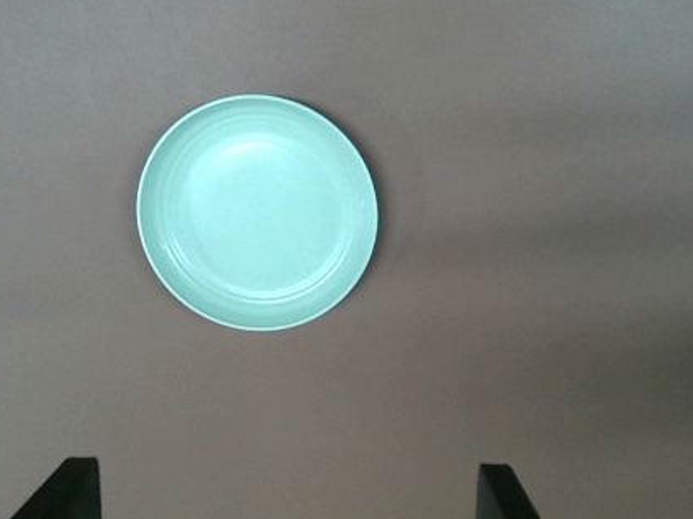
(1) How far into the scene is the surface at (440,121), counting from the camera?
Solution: 20.9 inches
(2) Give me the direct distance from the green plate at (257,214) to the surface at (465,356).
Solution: 9.0 inches
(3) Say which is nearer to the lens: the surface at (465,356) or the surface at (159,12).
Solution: the surface at (159,12)
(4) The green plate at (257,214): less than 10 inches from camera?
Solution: no
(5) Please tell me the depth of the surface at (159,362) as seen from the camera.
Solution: 23.4 inches
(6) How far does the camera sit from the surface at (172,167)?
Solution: 20.9 inches
